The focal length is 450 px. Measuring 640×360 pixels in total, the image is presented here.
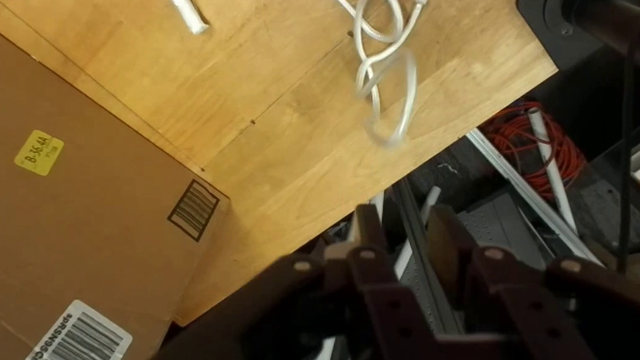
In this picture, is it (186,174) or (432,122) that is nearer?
(432,122)

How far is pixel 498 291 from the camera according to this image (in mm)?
102

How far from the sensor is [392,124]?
0.454 metres

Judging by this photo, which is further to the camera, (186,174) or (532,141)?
(532,141)

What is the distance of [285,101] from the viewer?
45.4 centimetres

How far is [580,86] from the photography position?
3.898ft

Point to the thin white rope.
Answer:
(366, 61)

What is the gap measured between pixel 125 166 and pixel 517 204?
3.747 feet

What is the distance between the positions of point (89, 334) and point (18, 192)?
125 millimetres

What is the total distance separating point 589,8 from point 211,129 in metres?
0.357

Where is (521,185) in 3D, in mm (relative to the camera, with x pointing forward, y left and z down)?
(1309, -585, 15)

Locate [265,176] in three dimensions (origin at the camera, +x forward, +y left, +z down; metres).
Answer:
(0.505, 0.061, -0.004)

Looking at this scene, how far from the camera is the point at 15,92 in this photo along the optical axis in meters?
0.413

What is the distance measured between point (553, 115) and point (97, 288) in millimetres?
1278

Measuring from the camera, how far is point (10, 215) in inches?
13.27

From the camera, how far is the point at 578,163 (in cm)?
138.2

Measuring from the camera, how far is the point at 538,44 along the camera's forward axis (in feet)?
1.300

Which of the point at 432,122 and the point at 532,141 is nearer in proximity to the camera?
the point at 432,122
